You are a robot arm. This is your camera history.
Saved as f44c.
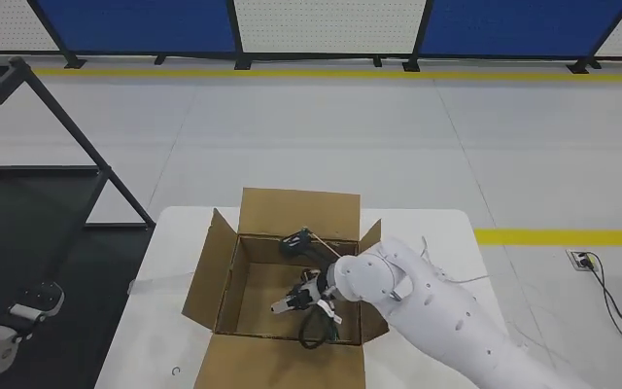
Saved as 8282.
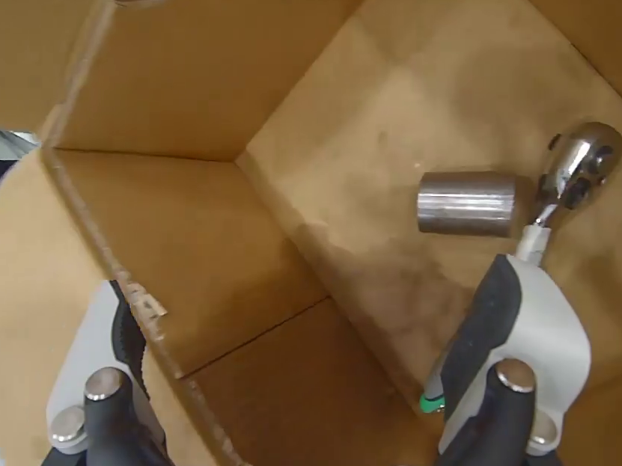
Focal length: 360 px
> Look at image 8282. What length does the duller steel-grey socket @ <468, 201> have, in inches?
3 in
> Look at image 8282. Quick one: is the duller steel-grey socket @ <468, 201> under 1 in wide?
nope
